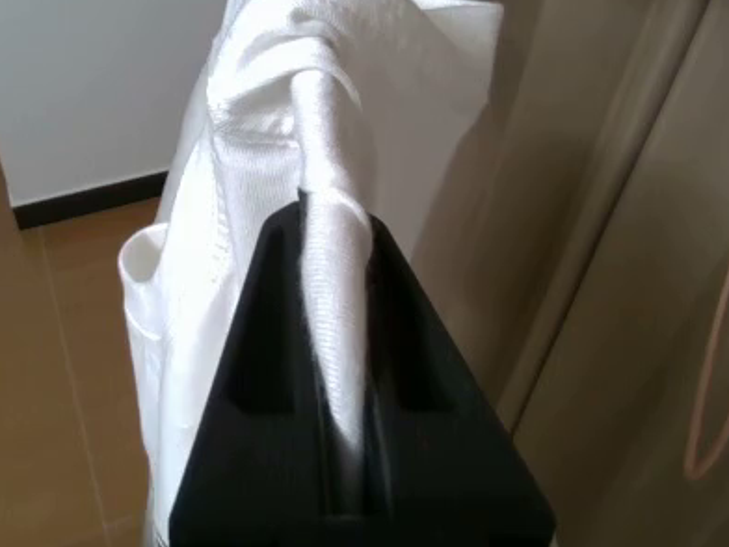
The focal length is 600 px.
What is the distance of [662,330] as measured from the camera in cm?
90.0

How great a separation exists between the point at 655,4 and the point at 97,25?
1324 millimetres

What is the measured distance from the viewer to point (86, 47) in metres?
1.487

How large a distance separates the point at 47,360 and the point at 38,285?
0.902 feet

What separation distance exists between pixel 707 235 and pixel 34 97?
154.9cm

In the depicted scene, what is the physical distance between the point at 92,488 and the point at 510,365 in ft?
2.897

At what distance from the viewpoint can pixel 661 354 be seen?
3.031 feet

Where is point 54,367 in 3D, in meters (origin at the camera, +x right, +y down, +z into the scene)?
(-0.761, 0.233, 1.386)

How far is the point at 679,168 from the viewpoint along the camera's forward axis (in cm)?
76.8

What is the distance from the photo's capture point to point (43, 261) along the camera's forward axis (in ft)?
5.337

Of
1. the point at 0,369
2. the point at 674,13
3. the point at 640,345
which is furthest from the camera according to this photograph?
the point at 0,369

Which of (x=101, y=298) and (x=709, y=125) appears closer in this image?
(x=709, y=125)

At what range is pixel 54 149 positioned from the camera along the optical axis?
1.623 m

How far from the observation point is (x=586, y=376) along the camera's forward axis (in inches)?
41.89

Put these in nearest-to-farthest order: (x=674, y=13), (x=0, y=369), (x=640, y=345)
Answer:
(x=674, y=13)
(x=640, y=345)
(x=0, y=369)

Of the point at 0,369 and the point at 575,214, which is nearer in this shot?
the point at 575,214

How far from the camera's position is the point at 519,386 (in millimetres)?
1199

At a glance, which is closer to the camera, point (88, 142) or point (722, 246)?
point (722, 246)

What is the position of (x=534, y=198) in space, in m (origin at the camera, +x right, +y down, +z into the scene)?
(0.252, -0.115, 0.946)

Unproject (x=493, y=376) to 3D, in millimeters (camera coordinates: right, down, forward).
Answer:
(246, 201, 1230)

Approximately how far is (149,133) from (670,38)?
1442mm

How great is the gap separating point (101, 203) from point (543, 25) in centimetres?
146.5

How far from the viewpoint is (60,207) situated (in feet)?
5.703
